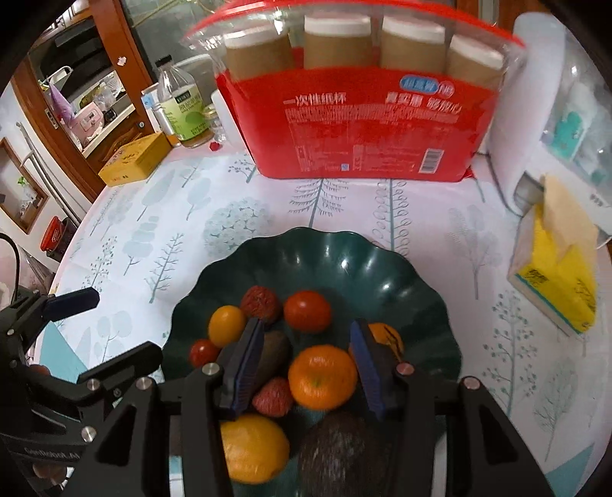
Q1. I'm wondering whether the red tomato at x=306, y=311 is less wide than 7.6 centimeters. True or false?
A1. true

Q2. How far are the dark green scalloped plate at x=364, y=280 and the red tomato at x=306, y=311 from each other?
A2. 5.8 centimeters

Q3. How far into the scene is the dark green scalloped plate at x=364, y=280, counting from the camera?
A3. 19.2 centimeters

Q4. distance from camera to the red tomato at x=306, y=311?
A4. 16.7 centimeters

